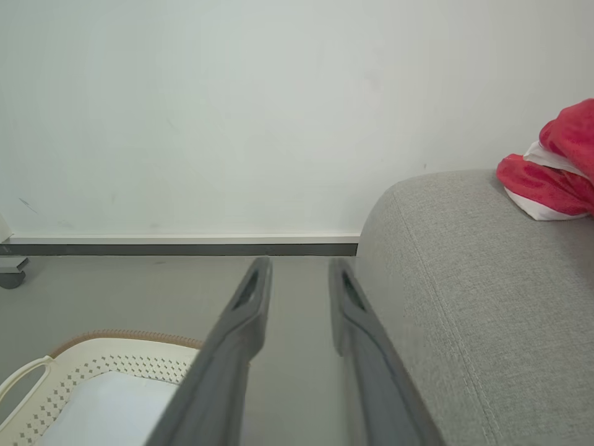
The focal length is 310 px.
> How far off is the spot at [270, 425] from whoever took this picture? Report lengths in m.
0.468
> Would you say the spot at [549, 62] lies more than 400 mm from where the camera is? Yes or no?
Yes
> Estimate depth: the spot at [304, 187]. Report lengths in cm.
73.0
